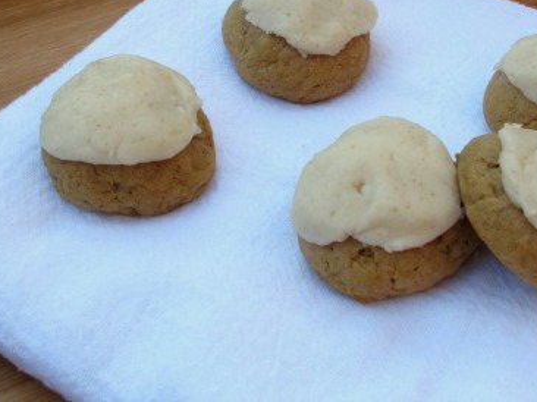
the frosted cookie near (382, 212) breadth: 2 inches.
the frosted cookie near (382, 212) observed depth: 14 inches.
